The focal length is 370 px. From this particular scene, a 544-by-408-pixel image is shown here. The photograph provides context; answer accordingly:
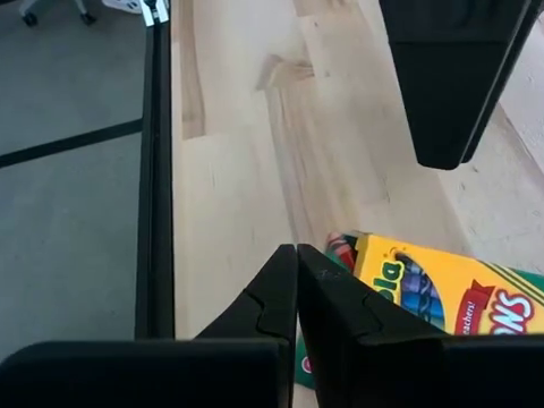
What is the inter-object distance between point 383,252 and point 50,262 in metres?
1.285

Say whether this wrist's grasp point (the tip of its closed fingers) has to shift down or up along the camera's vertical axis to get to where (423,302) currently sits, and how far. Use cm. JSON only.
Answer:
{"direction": "down", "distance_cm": 2.2}

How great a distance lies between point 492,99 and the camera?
0.103 metres

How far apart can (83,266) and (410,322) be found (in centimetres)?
126.4

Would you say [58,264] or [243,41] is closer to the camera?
[243,41]

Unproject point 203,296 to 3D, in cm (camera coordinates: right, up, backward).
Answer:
(-3.3, -4.5, -17.9)

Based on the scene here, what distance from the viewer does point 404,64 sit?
0.104m

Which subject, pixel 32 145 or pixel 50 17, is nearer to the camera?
pixel 32 145

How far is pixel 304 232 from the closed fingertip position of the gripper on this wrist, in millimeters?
77

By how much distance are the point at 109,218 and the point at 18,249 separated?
0.333m

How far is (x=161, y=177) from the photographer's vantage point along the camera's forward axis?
0.710ft

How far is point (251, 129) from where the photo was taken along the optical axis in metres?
0.223

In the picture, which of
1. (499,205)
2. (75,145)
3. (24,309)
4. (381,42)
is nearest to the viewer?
(499,205)

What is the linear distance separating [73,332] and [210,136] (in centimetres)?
106.9

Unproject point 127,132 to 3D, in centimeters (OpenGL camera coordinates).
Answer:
(-55.0, 27.3, -139.7)

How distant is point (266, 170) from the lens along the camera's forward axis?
207mm

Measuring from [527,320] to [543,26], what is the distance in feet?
0.593

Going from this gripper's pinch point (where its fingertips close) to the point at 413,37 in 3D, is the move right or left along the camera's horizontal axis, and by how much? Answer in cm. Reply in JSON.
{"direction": "right", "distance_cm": 2.9}

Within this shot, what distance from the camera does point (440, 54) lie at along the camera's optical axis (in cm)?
9.9

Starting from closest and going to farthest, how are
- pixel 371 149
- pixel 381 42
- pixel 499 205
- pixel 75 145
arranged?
pixel 499 205 → pixel 371 149 → pixel 381 42 → pixel 75 145

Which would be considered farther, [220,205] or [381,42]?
[381,42]

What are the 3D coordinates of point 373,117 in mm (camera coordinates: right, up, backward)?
(57, 49, -211)

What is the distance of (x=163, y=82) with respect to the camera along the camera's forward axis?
25.8cm

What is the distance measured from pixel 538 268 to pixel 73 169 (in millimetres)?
1479

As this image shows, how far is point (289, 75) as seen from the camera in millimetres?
239

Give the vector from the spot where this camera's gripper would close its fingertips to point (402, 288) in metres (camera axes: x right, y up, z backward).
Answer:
(0.046, -0.017, -0.047)

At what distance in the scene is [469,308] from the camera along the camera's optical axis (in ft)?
0.486
